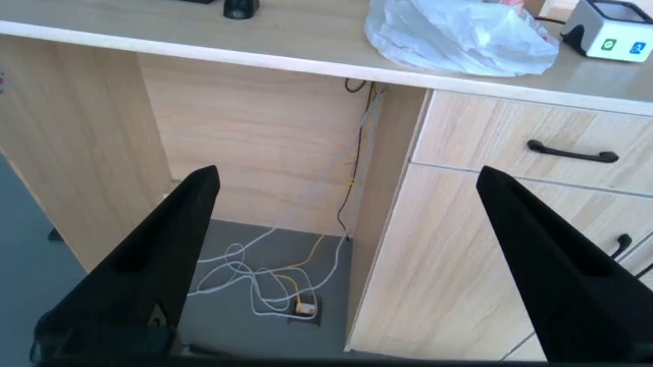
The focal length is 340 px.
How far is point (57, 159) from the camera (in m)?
0.746
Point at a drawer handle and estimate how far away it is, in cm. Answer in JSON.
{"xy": [606, 157], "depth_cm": 48.4}
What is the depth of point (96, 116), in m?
0.829
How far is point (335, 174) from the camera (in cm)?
114.3
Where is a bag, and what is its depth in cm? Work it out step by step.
Pixel: (474, 37)
Edges: (368, 38), (554, 38)
Size in pixels = 554 − 368 = 186 px
Real size ≈ 22.3 cm
Distance from the camera = focal length × real size ÷ size in pixels = 340 × 22.3 ÷ 186 = 40.8 cm
